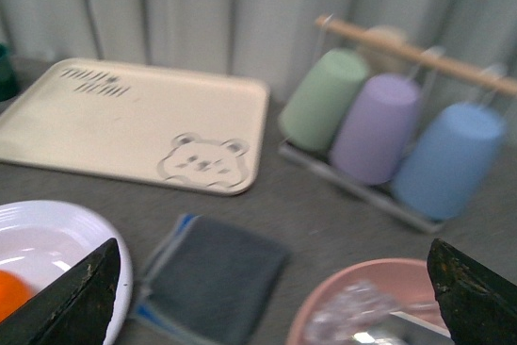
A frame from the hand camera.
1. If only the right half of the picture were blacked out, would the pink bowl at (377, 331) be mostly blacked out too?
yes
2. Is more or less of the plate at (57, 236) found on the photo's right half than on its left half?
less
